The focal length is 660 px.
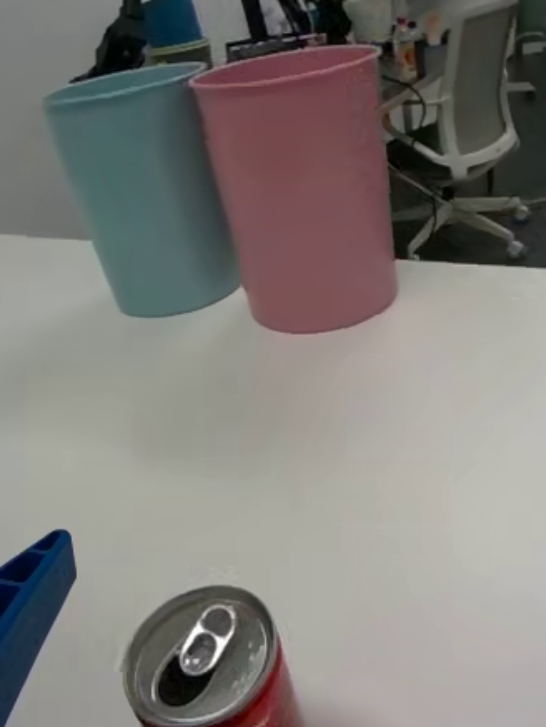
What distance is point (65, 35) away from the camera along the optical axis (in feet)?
6.336

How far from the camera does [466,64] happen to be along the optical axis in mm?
2254

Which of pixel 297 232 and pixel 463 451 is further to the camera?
pixel 297 232

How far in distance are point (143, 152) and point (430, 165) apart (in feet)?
6.745

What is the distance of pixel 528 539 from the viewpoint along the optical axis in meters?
0.356

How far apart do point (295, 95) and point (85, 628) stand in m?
0.388

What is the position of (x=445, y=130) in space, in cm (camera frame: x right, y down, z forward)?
(62.6, -84.8, 232.6)

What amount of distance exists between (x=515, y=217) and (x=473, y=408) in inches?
104.69

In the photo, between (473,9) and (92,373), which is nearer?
(92,373)

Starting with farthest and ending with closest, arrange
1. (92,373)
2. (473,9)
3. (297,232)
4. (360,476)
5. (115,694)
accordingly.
(473,9) > (92,373) > (297,232) > (360,476) > (115,694)

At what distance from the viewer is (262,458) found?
1.520ft

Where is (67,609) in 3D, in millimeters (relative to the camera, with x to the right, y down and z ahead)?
(-117, 141, 381)

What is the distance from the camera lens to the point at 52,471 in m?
0.498

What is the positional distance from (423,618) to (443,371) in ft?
0.740

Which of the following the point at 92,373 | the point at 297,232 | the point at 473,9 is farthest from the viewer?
the point at 473,9

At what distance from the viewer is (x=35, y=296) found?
80.1 centimetres

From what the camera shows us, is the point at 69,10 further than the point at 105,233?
Yes

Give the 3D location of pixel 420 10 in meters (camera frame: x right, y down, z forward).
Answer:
(0.817, -1.963, 3.541)

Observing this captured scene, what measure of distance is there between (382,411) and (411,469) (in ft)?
0.225

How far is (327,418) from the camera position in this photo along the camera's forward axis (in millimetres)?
489

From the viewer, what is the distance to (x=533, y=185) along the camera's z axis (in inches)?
124.98

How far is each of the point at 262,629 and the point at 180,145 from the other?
49.8 centimetres

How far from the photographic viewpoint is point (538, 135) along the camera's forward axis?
3.863 metres
